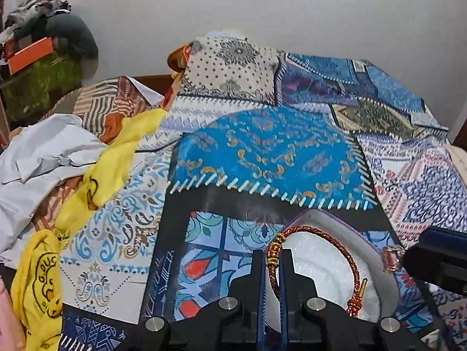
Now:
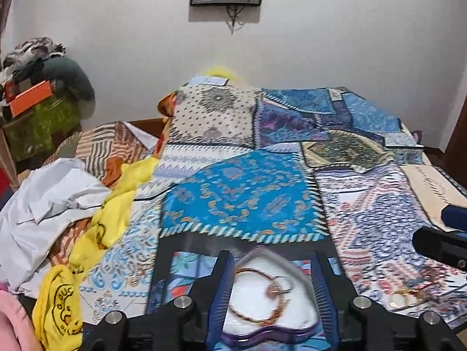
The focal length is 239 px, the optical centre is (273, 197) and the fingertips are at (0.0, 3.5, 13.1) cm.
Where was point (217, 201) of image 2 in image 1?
[246, 151]
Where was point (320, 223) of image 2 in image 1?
[367, 190]
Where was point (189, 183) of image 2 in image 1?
[210, 129]
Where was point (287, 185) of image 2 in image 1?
[327, 143]
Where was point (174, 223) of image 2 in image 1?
[189, 175]
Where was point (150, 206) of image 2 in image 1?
[156, 156]
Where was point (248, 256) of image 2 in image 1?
[296, 222]
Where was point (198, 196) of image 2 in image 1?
[223, 143]
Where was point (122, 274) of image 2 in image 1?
[115, 241]
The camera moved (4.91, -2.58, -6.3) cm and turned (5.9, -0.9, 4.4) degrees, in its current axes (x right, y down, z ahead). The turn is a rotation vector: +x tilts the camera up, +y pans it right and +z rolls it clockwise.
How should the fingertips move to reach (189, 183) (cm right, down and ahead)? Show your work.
Match in image 1: (210, 129)
Lens distortion: too large to triangulate
Depth ≈ 32.8 cm
Right of the camera ≈ -12.1 cm
Down from the camera ≈ -2.0 cm
Offset = (right, down, depth) − fingertips = (-12.1, -2.0, 32.8) − (0.0, 3.5, 13.1) = (-12.1, -5.5, 19.7) cm
If I closed now, would that point be between the fingertips? no
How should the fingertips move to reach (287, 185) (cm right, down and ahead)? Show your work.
Match in image 1: (327, 143)
Lens distortion: small
With the camera's turn undone = (327, 143) rotated by (-5.9, 0.9, -4.4) degrees = (327, 164)
Shift in x = 327 − 287 = 40 px
Pixels from centre = 327 − 273 = 54 px
Depth = (focal length × move right − pixels from centre × move ahead) ÷ shift = (239 × 4.91 − 54 × (-6.3)) ÷ 40 = (1173.49 − (-340.2)) ÷ 40 = 1513.69 ÷ 40 = 37.8 cm
Right of the camera = (x − centre x) × depth ÷ focal length = (287 − 273) × 37.8 ÷ 239 = 2.2 cm
Down from the camera = (y − centre y) × depth ÷ focal length = (185 − 197) × 37.8 ÷ 239 = -1.9 cm
Offset = (right, down, depth) − fingertips = (2.2, -1.9, 37.8) − (0.0, 3.5, 13.1) = (2.2, -5.4, 24.7) cm
If I closed now, would that point be between the fingertips? no
